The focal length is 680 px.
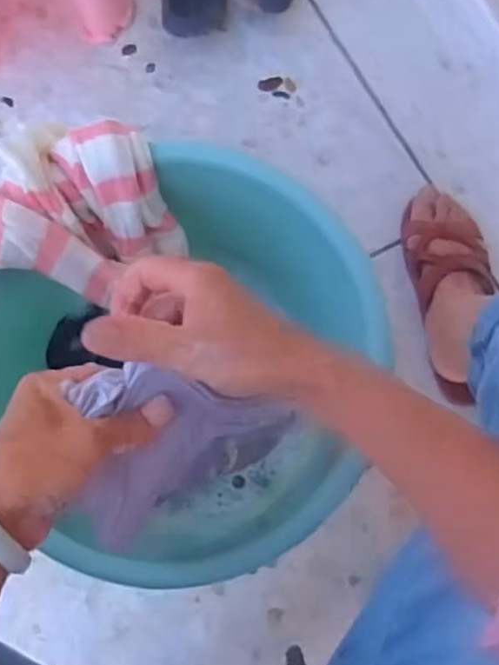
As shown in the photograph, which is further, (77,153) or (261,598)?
(261,598)

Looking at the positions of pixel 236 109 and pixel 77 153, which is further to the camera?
pixel 236 109

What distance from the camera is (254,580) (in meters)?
0.744

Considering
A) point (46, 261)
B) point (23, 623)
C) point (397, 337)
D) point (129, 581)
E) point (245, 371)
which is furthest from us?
point (397, 337)

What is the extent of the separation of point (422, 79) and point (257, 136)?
0.755 feet

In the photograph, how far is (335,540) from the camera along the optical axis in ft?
2.451

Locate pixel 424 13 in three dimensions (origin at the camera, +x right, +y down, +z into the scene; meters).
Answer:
(0.228, -0.417, 0.921)

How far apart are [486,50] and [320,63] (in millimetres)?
212

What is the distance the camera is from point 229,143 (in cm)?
85.9

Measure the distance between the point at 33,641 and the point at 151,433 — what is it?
0.467m

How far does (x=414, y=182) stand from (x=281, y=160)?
0.167 meters

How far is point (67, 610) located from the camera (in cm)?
71.7

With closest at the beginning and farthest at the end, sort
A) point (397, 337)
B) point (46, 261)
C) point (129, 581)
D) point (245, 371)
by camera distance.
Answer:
point (245, 371) < point (129, 581) < point (46, 261) < point (397, 337)

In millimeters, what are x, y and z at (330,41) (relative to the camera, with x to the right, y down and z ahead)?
(103, -377, 903)

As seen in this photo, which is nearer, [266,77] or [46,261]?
[46,261]

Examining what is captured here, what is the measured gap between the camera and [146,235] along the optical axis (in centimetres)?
53.6

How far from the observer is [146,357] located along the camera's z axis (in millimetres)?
355

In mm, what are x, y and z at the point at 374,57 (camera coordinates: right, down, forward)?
(161, -358, 911)

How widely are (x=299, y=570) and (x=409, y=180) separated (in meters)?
0.488

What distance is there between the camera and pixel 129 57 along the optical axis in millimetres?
874

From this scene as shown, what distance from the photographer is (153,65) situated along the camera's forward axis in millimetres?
871

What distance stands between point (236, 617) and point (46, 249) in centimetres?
46.3

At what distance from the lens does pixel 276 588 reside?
2.439 ft
